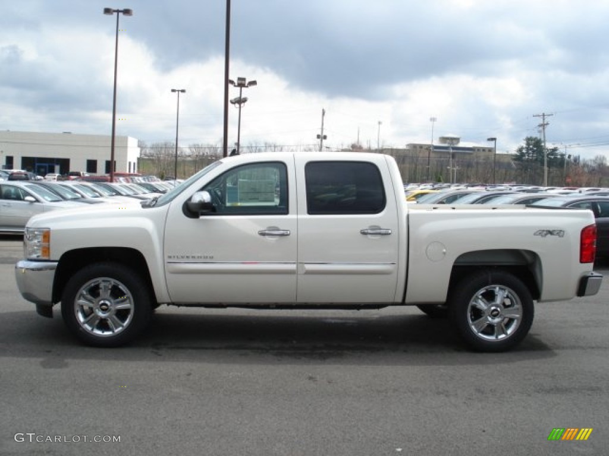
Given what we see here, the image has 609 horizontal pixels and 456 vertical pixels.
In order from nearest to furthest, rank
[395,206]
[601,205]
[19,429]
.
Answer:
[19,429] → [395,206] → [601,205]

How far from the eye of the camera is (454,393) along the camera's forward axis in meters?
5.05

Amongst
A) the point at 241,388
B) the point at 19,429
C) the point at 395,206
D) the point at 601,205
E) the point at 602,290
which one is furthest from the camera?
the point at 601,205

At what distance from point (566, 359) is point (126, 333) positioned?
4436 mm

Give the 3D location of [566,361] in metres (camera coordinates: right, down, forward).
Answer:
(2.63, 1.34, 6.04)

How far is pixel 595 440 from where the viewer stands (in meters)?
4.19

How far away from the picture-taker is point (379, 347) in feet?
21.1

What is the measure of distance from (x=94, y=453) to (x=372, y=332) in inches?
154

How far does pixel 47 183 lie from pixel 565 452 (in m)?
18.9

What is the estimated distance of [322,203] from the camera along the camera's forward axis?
5.99 m

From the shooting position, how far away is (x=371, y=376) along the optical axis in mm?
5453

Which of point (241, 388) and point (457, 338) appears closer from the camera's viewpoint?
point (241, 388)

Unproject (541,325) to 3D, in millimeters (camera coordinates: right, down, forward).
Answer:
(2987, 1233, 7578)

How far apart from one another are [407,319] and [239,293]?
2.79 metres

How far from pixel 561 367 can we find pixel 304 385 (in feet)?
8.41

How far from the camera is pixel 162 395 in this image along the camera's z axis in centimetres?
488

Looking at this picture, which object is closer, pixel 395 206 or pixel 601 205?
pixel 395 206

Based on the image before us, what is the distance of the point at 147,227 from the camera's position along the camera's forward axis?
5.88 m

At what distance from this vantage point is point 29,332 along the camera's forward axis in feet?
21.8

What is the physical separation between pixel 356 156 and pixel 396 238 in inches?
38.1

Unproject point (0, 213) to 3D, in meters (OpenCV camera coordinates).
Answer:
(-8.23, -0.39, 16.27)

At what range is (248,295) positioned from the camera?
5.93 m

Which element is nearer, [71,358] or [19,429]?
[19,429]
